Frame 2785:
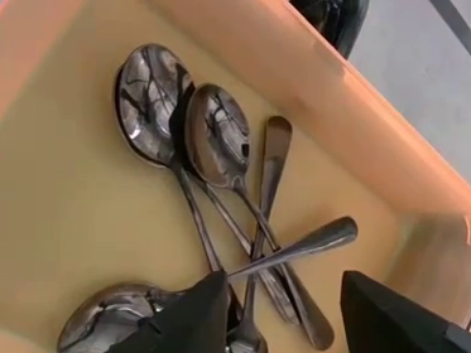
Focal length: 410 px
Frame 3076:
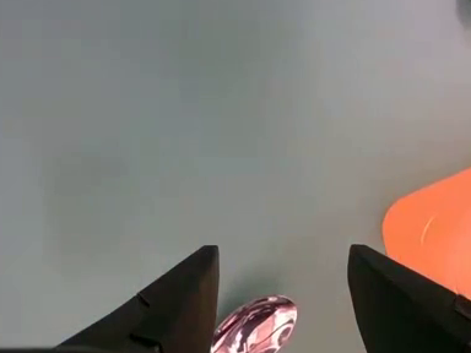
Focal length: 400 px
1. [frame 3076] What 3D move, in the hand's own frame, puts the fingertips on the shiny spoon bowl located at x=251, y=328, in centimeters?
It needs 1cm to the left, 9cm down and 8cm forward.
